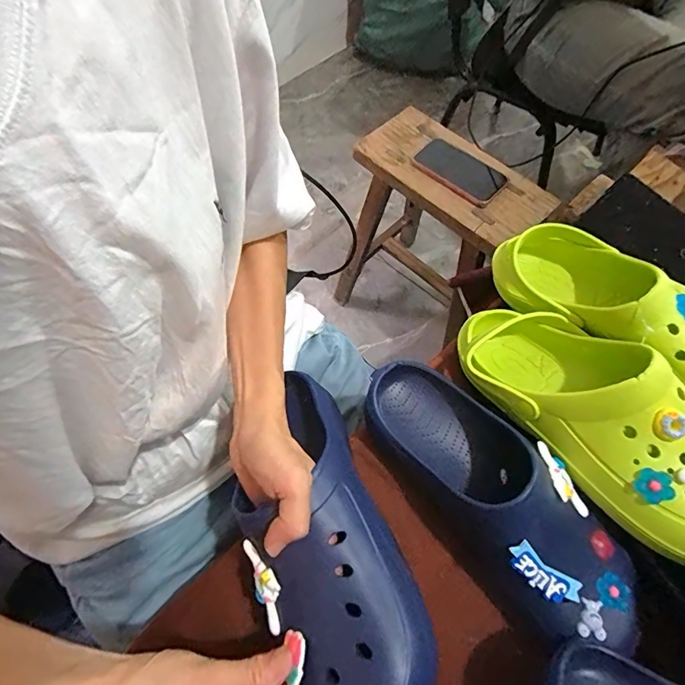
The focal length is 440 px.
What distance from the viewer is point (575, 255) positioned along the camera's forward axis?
18.27 inches

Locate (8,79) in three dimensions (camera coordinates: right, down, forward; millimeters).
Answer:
(-120, -95, 159)

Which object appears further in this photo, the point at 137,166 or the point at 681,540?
the point at 681,540

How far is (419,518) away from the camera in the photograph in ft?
1.34

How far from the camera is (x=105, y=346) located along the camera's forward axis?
25.7cm

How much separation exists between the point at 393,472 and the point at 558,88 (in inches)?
35.63

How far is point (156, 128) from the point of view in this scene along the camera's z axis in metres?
0.22

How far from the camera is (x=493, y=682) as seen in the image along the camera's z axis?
0.35 m

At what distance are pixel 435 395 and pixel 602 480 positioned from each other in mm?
152

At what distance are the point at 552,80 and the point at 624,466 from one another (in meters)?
0.89

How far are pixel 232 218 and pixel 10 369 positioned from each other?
0.544 ft

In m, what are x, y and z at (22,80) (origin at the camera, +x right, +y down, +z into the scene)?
(-0.117, -0.097, 0.163)

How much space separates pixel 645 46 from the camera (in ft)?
2.36

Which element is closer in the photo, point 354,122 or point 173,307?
point 173,307

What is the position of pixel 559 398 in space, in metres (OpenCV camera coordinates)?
(0.179, 0.045, 0.357)

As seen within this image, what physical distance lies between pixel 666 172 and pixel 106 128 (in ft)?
2.24

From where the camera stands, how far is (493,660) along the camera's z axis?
14.16 inches

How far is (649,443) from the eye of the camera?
324mm

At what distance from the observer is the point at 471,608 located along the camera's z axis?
14.91 inches

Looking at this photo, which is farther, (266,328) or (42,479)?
(266,328)

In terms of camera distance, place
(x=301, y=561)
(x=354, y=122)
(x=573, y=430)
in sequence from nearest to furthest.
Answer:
(x=301, y=561) < (x=573, y=430) < (x=354, y=122)

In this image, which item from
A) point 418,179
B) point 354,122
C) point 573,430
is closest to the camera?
point 573,430

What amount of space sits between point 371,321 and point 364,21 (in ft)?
4.26
